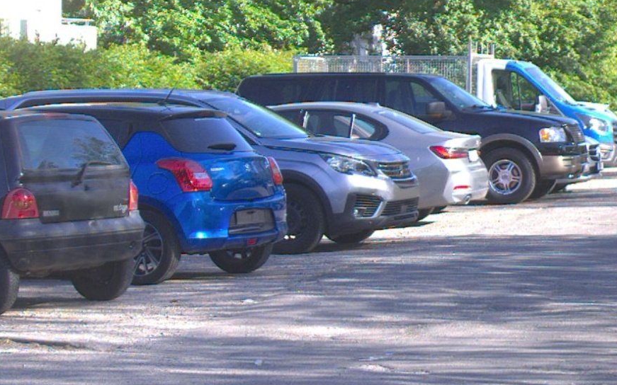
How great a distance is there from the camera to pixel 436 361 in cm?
1436

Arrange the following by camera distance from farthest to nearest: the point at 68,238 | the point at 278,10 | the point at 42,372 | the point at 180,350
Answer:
the point at 278,10, the point at 68,238, the point at 180,350, the point at 42,372

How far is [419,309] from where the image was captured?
16965mm

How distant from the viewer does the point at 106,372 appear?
14042mm

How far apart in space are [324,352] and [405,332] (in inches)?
36.9

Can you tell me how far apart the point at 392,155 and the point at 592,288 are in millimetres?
5587

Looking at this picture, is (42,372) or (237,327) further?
(237,327)

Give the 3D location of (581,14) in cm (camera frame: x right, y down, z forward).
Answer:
(893, -578, 7907)

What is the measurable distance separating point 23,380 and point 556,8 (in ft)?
219

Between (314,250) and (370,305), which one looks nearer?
(370,305)

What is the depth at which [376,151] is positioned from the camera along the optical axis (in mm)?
23722

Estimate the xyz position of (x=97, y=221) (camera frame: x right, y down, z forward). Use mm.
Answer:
(-1526, 207, 17602)

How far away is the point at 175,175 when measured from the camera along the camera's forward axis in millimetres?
19632

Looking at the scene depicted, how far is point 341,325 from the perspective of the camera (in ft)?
53.1

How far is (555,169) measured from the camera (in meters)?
33.4

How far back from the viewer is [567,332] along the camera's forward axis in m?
15.4

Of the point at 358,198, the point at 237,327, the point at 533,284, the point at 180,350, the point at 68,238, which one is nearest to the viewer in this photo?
the point at 180,350

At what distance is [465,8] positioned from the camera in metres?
75.9

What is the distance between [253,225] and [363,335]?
14.5 ft

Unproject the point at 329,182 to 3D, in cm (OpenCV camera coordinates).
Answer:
(20, -9, 2344)

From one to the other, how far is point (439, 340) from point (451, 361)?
1.10 metres

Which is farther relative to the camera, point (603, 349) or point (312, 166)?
point (312, 166)

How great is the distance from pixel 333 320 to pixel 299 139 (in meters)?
7.44
